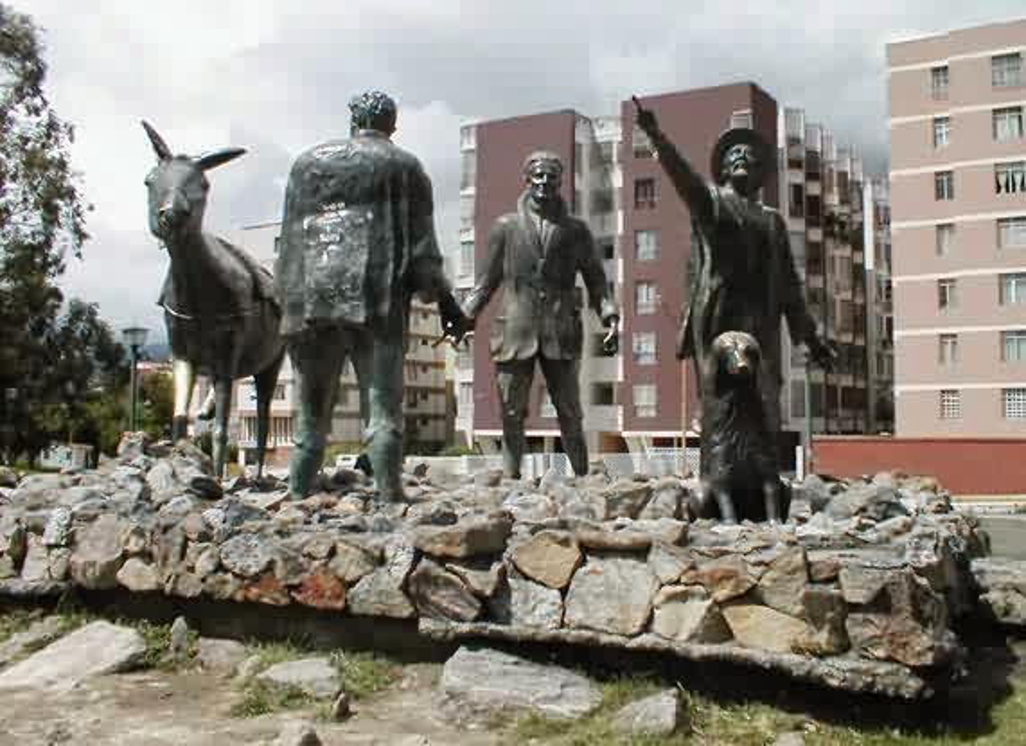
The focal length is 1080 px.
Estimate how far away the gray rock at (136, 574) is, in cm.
515.2
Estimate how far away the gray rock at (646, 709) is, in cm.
387.9
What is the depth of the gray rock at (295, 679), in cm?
444.1
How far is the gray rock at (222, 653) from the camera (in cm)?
487.9
